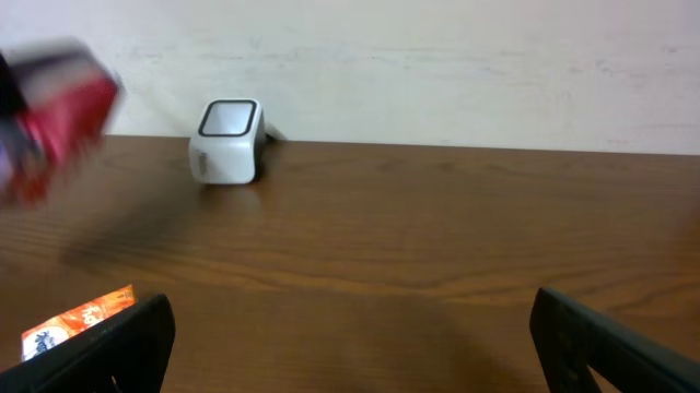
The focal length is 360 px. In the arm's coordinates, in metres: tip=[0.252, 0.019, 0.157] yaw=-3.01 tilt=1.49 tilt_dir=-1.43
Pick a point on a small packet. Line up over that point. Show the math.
Small packet: at (69, 323)
Spot straight below the gripper: below the picture
Error right in the picture: about -0.209 m
Error up in the picture: about 0.112 m
Picture right, in the arm's axes = (cos(yaw), sin(yaw)) = (cos(-3.01), sin(-3.01)) = (-0.991, -0.131)
Picture up, in the arm's axes = (-sin(yaw), cos(yaw)) = (0.131, -0.991)
Move = error right * picture right + error up * picture up = -0.209 * (-0.991, -0.131) + 0.112 * (0.131, -0.991) = (0.222, -0.084) m
Target = tip + move = (0.252, 0.019) + (0.222, -0.084) = (0.474, -0.065) m
Length of the move = sqrt(0.222^2 + (-0.084)^2) = 0.237 m
Lined up before moving (within 0.02 m)? 0.237 >= 0.02, so no
